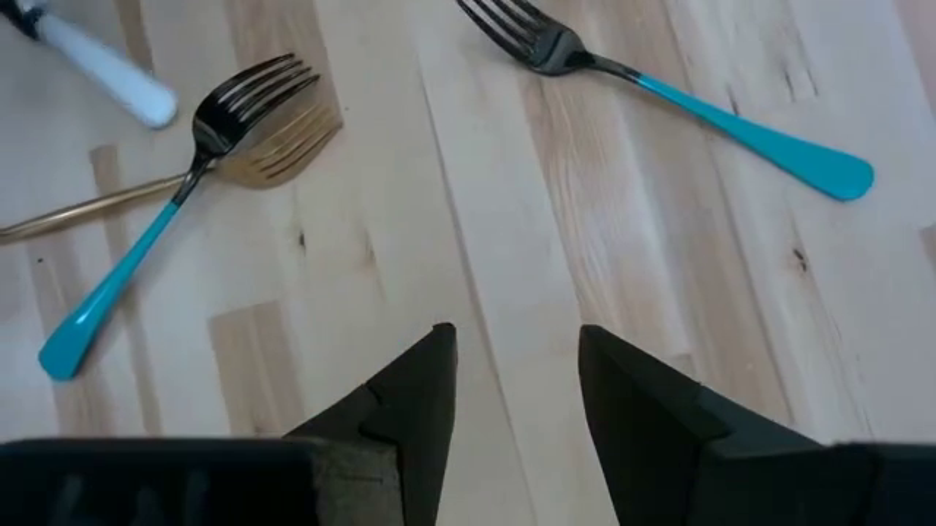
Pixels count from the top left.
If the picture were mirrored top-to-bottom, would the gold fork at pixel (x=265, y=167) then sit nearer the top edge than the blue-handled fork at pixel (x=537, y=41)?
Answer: Yes
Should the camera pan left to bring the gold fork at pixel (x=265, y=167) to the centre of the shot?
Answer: Yes
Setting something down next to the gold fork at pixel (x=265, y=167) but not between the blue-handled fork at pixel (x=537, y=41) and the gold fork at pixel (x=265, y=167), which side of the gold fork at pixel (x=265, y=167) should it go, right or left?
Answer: Left
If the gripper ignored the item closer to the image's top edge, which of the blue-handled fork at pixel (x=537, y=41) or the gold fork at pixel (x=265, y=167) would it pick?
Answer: The gold fork
